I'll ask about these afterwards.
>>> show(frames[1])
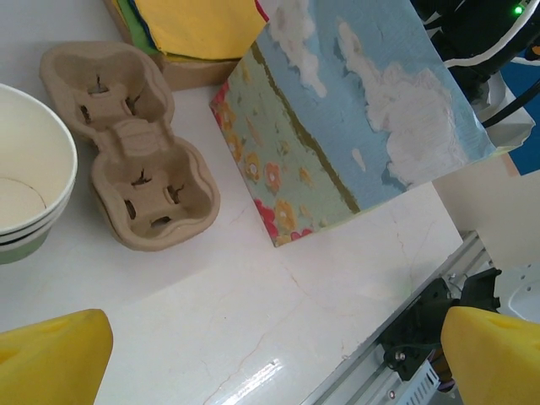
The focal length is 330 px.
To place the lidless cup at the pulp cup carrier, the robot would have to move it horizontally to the right in the image.
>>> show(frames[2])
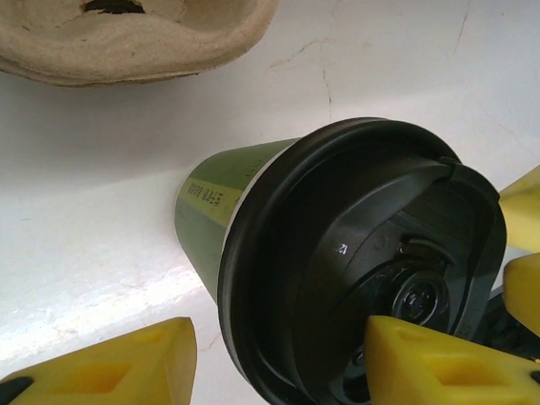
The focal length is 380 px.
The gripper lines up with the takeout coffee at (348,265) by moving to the right.
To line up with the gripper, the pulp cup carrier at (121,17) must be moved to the right in this image.
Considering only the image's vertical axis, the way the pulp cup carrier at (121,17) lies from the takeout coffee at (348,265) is up.
